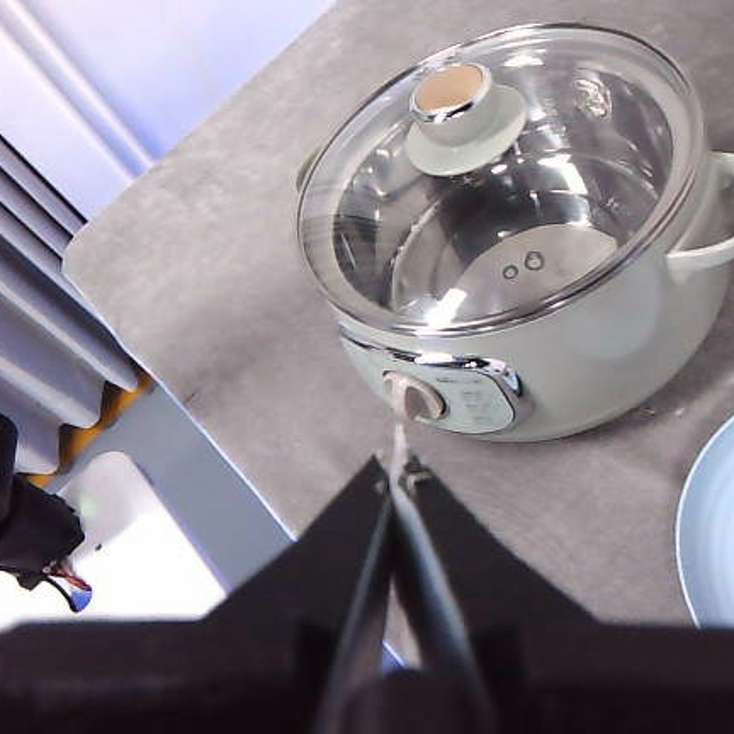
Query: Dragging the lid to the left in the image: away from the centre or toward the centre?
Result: toward the centre
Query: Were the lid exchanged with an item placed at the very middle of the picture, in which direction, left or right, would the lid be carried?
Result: left
